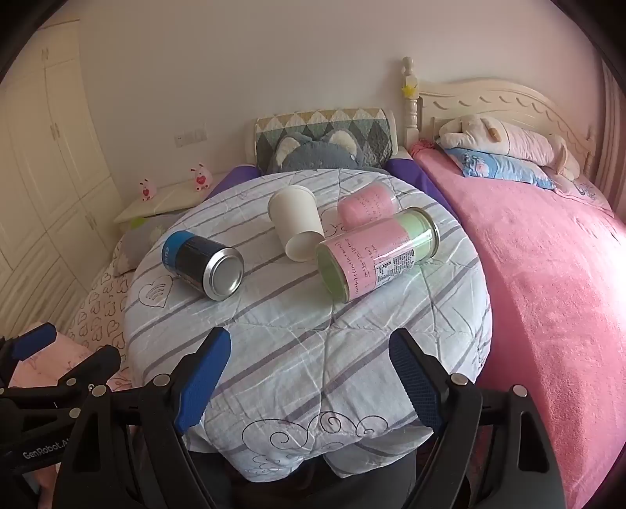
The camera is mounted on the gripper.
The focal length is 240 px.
Now determine: pixel (241,389) or pixel (446,174), which is farther from the camera? Reply in plain English.
=> Measured from the camera, the farther of pixel (241,389) and pixel (446,174) is pixel (446,174).
If I'm looking through this camera, how far away is pixel (241,222)? Roughly is fine. Reply in plain English.
=> By my estimate, pixel (241,222) is 0.41 meters from the camera.
I'd like the distance from the camera to pixel (107,271). Roughly is fine. Reply in plain English.
=> Measured from the camera, pixel (107,271) is 1.14 meters away.
Say the depth of pixel (493,342). Roughly is fine. Reply in plain English.
=> Along the camera's viewing axis, pixel (493,342) is 0.42 meters out.
